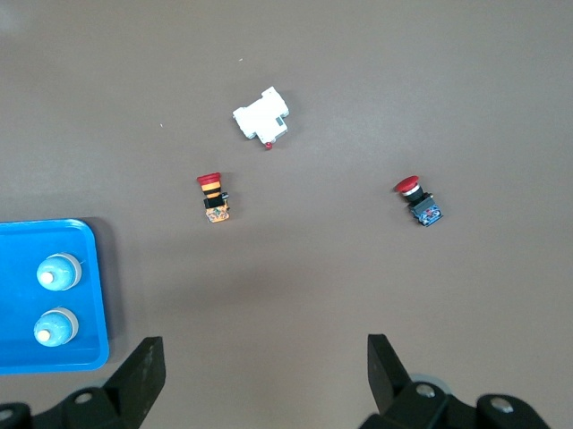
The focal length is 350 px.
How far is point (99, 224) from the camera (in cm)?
59.1
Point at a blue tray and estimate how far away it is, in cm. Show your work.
Position in the image: (27, 241)
Edges: (48, 220), (55, 371)
Apparent span = √((55 - 48)² + (371 - 220)²) = 151 px
Real span ≈ 26.3 cm
Depth = focal length · real span / apparent span = 350 · 26.3 / 151 = 61.0 cm
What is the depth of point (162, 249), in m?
0.59
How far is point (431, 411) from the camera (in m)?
0.10
